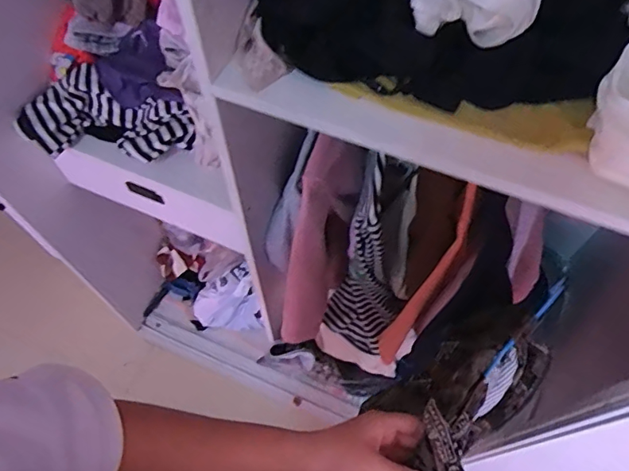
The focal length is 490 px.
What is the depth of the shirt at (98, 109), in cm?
78.8
